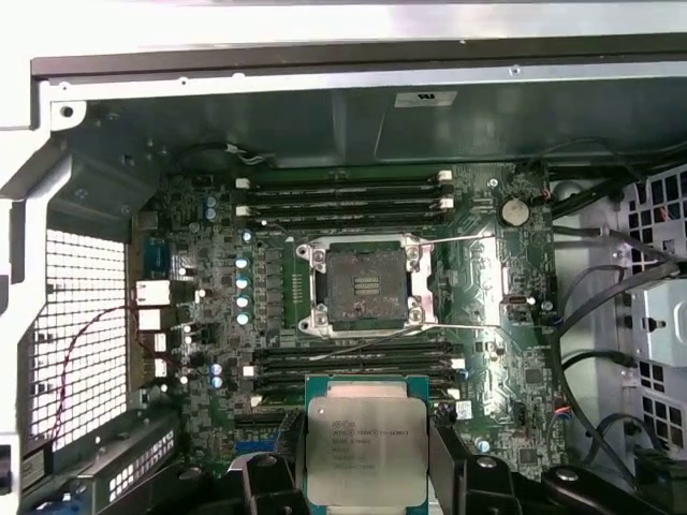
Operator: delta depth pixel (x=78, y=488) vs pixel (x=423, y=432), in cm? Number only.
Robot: 5.5
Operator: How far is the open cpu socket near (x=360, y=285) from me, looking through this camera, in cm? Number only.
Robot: 31.8
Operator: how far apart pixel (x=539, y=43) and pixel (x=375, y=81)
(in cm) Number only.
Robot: 7.0
